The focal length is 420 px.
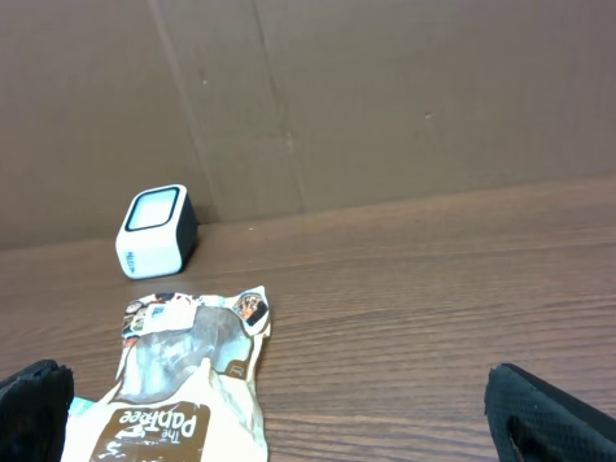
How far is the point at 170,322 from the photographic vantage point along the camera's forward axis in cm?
39.2

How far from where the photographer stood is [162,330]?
38.6cm

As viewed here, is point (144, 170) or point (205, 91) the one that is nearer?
point (205, 91)

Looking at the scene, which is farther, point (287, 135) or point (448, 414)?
point (287, 135)

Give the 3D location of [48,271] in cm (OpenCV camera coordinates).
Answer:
(-42.7, 6.7, 66.8)

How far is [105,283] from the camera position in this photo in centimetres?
58.2

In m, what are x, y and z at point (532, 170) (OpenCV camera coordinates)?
(0.298, -0.080, 0.572)

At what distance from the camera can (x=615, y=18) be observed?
478 mm

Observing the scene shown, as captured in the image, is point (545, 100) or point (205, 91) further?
point (205, 91)

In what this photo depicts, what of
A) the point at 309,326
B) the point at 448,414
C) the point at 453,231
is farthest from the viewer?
the point at 453,231

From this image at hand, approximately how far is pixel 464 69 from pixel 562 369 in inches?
14.63

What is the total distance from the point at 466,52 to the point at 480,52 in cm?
1.6

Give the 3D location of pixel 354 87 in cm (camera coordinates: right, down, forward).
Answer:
(6.1, -19.0, 56.0)

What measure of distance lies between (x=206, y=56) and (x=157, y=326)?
0.380m

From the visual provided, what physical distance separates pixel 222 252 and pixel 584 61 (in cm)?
50.7

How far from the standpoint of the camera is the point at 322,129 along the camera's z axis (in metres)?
0.596

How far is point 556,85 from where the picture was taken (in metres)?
0.519

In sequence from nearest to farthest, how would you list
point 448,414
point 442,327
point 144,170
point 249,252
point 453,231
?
point 448,414, point 442,327, point 453,231, point 249,252, point 144,170

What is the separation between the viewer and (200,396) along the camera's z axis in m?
0.298

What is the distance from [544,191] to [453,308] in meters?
0.267

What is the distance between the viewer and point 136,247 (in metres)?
0.548

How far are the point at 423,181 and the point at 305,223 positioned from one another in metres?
0.179

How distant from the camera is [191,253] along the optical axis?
0.610 m
